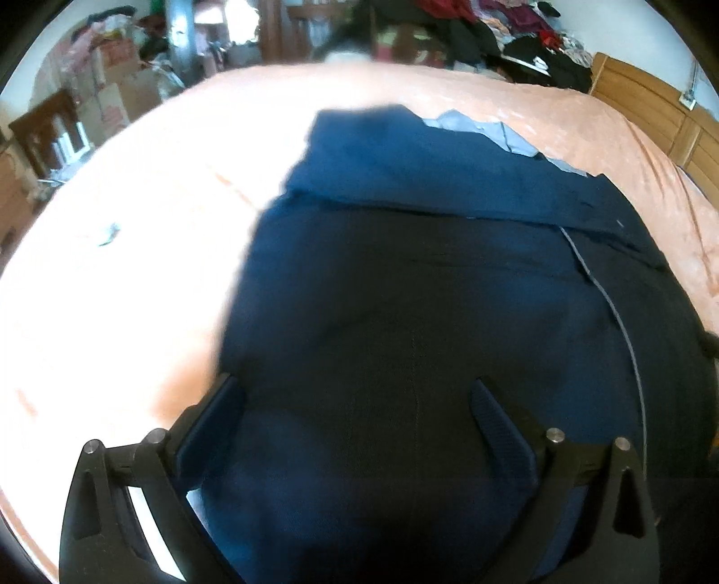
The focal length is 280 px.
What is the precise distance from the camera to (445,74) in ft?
2.013

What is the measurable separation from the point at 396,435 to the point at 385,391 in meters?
0.019

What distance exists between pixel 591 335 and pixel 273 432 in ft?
0.583

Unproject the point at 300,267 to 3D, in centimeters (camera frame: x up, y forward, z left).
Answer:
(1.5, 14.0, 3.0)

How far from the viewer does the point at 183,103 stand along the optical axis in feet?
1.388

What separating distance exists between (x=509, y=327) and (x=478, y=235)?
67 millimetres

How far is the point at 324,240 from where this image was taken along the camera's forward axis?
0.501 feet

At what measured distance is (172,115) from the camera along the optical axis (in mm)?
357

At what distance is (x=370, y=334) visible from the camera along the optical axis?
123 mm

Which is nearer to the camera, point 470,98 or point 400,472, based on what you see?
point 400,472

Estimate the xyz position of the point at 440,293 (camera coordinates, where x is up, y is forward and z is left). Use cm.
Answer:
(0.1, 13.7, -4.2)

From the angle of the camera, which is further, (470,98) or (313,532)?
(470,98)

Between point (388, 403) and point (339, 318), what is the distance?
0.145 ft

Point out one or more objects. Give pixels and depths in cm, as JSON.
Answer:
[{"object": "navy garment", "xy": [405, 292], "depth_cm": 13.6}]

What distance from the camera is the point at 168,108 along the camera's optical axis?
0.418 metres

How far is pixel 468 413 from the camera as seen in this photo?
0.328 ft

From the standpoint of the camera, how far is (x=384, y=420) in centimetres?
9.9
